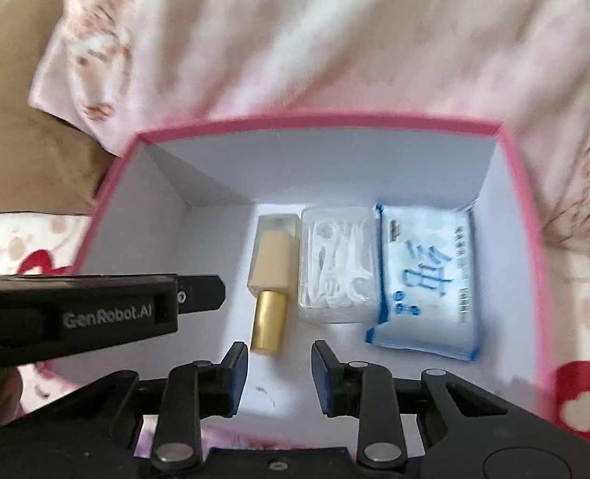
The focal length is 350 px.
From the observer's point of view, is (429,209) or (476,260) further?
(429,209)

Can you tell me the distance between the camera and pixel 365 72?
0.238 meters

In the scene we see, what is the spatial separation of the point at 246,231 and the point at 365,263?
118mm

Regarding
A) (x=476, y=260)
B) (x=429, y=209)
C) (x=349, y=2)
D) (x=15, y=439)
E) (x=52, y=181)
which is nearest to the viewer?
(x=15, y=439)

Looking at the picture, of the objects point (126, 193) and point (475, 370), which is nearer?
point (475, 370)

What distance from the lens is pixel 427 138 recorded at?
22.8 cm

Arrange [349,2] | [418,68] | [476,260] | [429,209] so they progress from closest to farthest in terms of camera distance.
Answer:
[349,2] → [418,68] → [476,260] → [429,209]

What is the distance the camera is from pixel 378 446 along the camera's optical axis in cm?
5.6

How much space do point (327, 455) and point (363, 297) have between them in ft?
0.646

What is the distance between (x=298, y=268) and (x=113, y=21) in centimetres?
26.9

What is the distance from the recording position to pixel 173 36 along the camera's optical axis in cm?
23.8

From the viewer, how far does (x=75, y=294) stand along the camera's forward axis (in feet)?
0.275

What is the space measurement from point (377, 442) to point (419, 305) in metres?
0.193

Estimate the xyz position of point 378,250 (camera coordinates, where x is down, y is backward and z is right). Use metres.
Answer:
(0.008, -0.270, 0.065)

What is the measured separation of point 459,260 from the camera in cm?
25.3

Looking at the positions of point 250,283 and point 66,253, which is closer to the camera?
point 250,283

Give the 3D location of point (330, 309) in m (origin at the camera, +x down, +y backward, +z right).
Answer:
(0.049, -0.248, 0.025)

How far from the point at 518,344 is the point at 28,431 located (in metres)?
0.206

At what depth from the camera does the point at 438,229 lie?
271mm

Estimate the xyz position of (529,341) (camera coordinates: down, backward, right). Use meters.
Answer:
(0.047, -0.141, 0.117)

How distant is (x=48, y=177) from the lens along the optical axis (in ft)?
1.153

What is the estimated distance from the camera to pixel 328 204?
317 millimetres

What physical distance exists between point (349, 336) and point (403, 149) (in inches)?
5.65
